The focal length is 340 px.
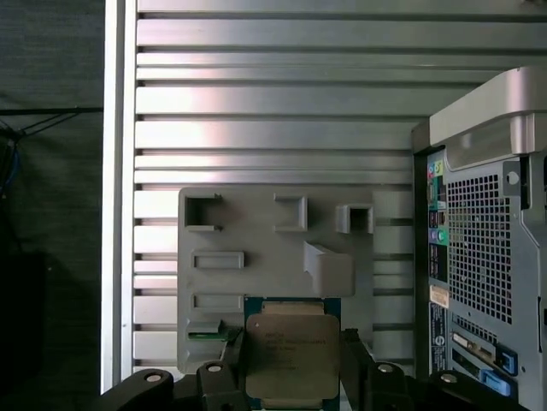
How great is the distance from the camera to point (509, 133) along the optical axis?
0.234 meters

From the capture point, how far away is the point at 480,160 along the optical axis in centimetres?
27.6

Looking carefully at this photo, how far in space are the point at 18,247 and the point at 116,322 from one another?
1.107 m

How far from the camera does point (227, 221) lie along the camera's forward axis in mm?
380

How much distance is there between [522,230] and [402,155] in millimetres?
179

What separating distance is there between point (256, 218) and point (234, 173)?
0.191ft

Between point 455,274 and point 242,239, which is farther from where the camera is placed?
point 242,239

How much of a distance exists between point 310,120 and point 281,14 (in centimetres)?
13.0

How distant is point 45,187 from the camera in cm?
123.7

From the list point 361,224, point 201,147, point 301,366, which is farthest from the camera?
point 201,147

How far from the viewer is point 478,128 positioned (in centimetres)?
26.3

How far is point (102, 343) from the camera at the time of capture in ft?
1.258

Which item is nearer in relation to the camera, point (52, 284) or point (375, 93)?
point (375, 93)

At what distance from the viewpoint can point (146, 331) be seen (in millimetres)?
383

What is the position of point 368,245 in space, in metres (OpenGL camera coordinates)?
(0.109, -0.041, -0.380)

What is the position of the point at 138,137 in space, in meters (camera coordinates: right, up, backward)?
(-0.154, 0.082, -0.388)

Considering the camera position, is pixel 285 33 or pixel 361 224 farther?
pixel 285 33

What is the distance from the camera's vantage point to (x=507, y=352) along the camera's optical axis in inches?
9.54

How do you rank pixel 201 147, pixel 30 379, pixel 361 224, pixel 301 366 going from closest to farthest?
1. pixel 301 366
2. pixel 361 224
3. pixel 201 147
4. pixel 30 379

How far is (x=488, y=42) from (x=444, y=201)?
21.2cm

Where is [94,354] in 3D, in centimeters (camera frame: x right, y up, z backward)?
(-63.9, -52.2, -121.0)

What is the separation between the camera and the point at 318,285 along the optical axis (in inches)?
9.48

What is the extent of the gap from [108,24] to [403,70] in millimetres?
349
